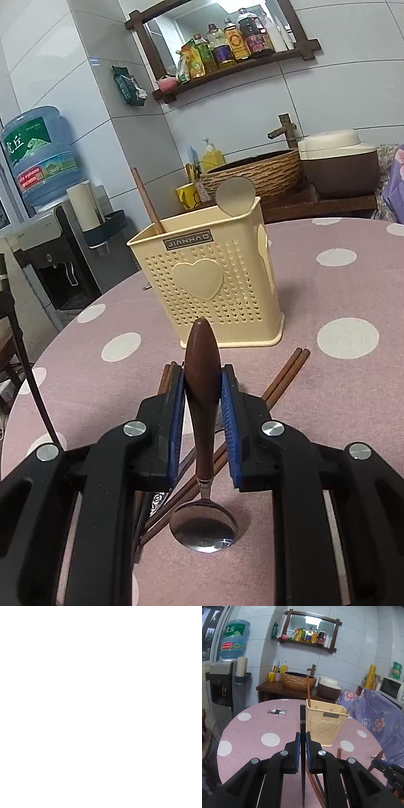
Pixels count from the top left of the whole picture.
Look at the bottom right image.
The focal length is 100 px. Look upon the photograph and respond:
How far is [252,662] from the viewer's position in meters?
0.79

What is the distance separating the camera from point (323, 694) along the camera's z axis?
87.4 cm

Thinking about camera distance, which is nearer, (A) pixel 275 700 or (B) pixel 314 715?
(B) pixel 314 715

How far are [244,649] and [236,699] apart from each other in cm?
52.3

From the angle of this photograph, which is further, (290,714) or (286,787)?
(290,714)

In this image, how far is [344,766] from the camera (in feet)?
0.20

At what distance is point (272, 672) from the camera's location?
45.49 inches

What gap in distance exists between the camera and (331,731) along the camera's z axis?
0.31 m

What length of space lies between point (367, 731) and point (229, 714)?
1136 mm

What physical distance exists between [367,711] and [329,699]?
54.3cm

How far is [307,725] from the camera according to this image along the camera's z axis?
0.961 feet

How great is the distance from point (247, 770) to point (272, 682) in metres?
1.12

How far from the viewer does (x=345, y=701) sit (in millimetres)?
881

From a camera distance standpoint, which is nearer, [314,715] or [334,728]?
[314,715]

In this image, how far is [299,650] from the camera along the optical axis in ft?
3.60

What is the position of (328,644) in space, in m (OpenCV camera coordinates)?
(0.322, -0.800, 0.999)

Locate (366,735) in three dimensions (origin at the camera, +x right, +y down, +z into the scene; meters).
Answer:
(0.378, 0.167, 0.454)
